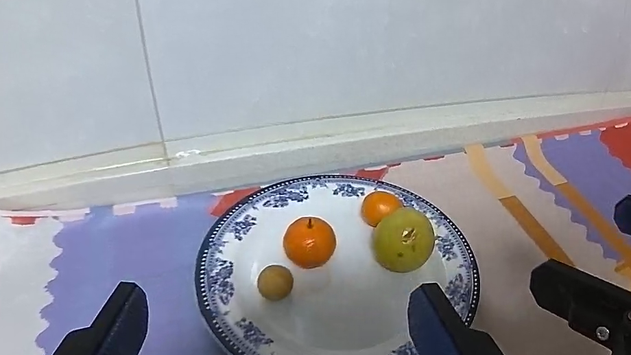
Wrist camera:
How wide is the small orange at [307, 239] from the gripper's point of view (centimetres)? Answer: around 4.0 centimetres
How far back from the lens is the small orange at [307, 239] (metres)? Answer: around 0.317 metres
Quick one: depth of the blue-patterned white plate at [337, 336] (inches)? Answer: around 10.9 inches
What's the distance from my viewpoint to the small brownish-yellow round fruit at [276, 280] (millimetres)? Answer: around 299 millimetres
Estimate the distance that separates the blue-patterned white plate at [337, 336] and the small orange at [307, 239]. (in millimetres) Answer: around 77 millimetres
